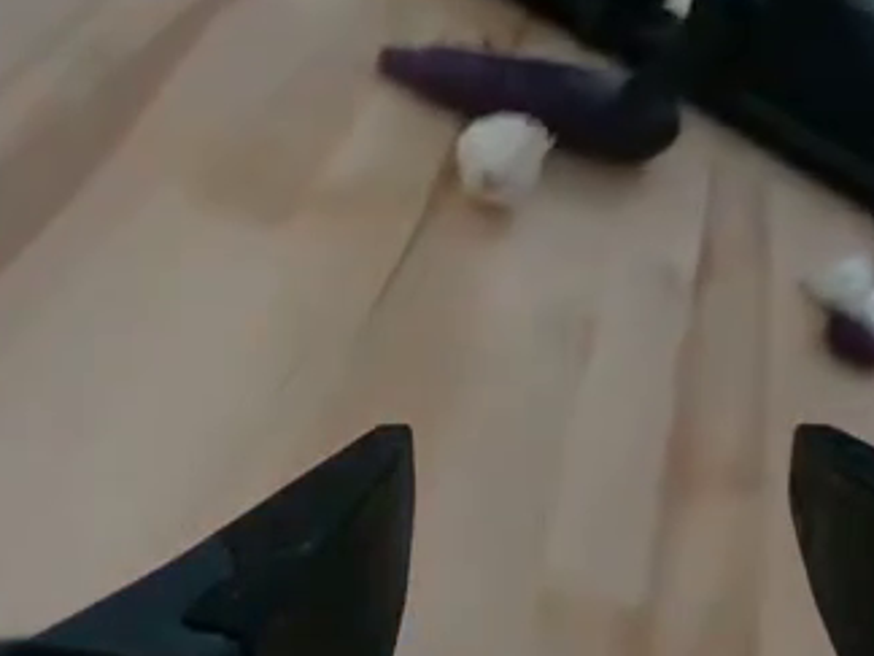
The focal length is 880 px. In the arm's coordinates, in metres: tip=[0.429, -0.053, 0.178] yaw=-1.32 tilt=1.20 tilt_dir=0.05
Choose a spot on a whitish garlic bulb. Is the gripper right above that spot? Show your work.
Whitish garlic bulb: pixel (505, 144)
Spot straight below the gripper: below the image
Gap right in the image: about 0.038 m
Gap up in the image: about 0.271 m
Image right, in the arm's axes = (cos(yaw), sin(yaw)) = (cos(-1.32), sin(-1.32)) = (0.248, -0.969)
Image up, in the arm's axes = (-sin(yaw), cos(yaw)) = (0.969, 0.248)
Move = gap right * image right + gap up * image up = 0.038 * (0.248, -0.969) + 0.271 * (0.969, 0.248) = (0.272, 0.030) m
Goal = tip + move = (0.429, -0.053) + (0.272, 0.030) = (0.701, -0.023) m
Length of the move = sqrt(0.272^2 + 0.030^2) = 0.274 m
Lined up (within 0.02 m)? 0.274 >= 0.02, so no
